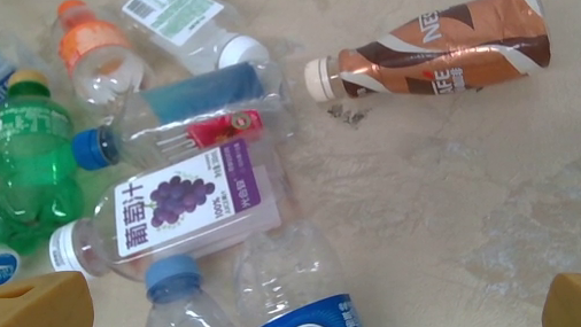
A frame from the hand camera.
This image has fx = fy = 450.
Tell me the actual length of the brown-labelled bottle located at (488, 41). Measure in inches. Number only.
6.4

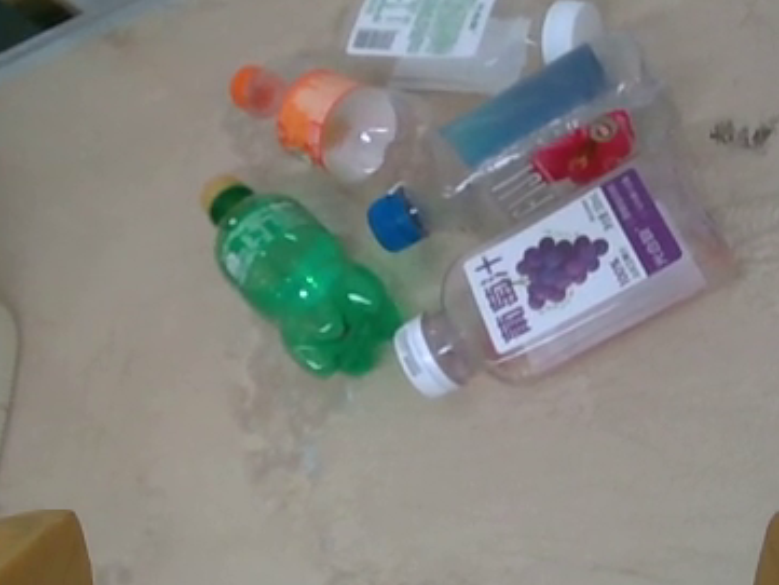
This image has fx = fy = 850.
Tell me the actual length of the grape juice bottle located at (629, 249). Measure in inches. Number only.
6.1

